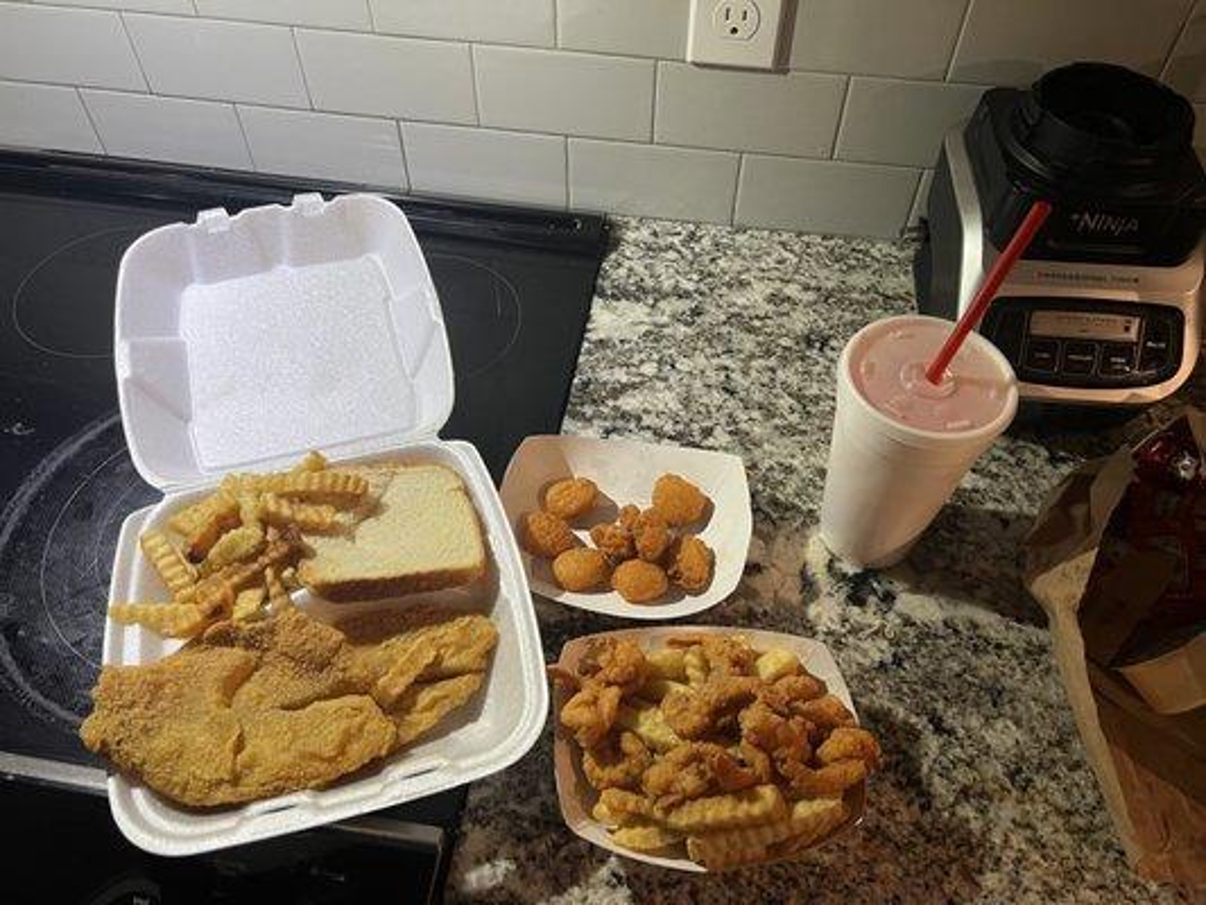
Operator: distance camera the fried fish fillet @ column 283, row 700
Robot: Approx. 596 millimetres.
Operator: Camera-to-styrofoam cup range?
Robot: Approx. 611 millimetres.
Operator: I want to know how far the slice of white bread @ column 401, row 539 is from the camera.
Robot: Approx. 661 millimetres.
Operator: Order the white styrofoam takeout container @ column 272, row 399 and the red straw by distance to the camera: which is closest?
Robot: The red straw.
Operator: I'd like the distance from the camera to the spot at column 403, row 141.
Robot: Approx. 904 millimetres.
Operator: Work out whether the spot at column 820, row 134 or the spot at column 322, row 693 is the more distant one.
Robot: The spot at column 820, row 134.
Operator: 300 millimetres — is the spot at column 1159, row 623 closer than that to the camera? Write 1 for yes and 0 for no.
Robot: 0
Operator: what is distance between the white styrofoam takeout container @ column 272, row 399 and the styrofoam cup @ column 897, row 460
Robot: Approx. 398 millimetres.
